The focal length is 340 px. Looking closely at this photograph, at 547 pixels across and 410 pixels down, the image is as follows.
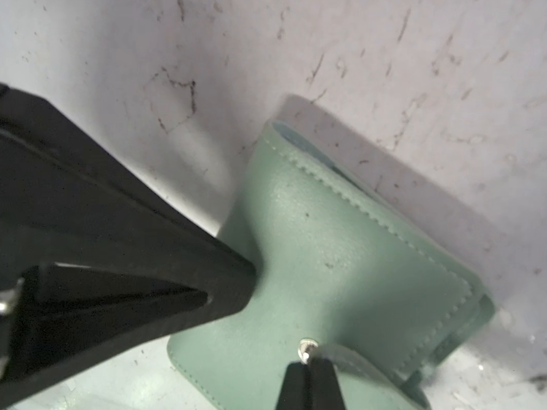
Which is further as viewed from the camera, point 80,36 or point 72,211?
point 80,36

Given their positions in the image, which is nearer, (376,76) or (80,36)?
(376,76)

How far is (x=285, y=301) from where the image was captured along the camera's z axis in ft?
0.374

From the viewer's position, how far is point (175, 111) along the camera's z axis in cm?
13.0

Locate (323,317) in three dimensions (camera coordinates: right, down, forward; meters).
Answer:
(0.016, 0.032, 0.108)

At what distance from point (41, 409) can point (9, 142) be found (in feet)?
0.892

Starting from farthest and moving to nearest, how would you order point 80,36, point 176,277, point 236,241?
point 80,36 → point 236,241 → point 176,277

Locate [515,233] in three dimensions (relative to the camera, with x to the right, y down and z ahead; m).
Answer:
(0.064, 0.007, 0.085)

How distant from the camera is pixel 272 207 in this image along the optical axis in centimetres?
10.7

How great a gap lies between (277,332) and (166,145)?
0.077 metres

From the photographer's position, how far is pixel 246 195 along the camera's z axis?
0.365ft

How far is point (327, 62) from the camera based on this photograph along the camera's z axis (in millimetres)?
97

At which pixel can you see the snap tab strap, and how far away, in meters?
(373, 376), 0.099 meters

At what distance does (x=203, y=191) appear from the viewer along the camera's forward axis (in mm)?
135

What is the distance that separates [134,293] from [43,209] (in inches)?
1.64

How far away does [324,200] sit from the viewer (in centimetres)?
9.8

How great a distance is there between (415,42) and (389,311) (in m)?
0.068

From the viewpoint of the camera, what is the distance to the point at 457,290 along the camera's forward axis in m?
0.088
